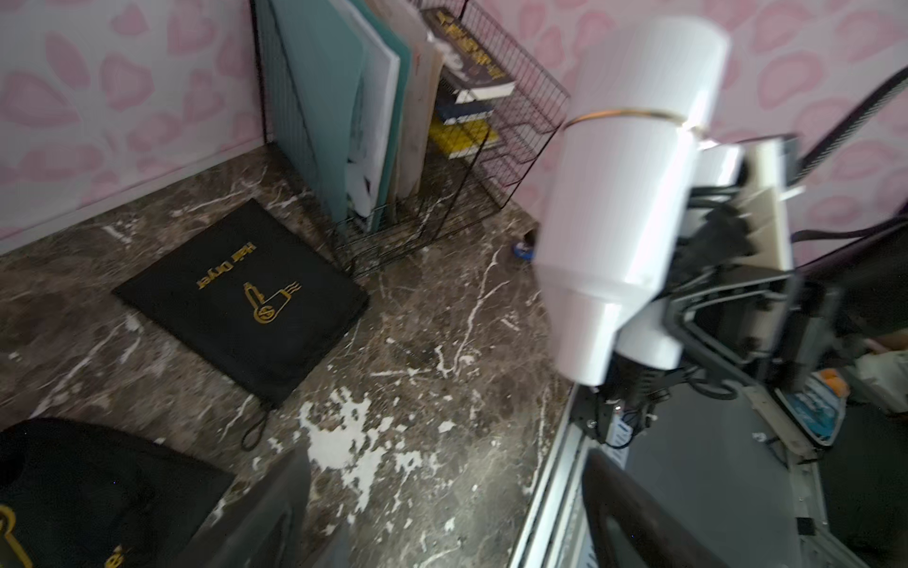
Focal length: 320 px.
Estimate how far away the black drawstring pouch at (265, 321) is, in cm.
44.4
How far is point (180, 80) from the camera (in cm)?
45.0
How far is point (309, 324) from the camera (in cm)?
46.0
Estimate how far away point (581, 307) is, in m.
0.153
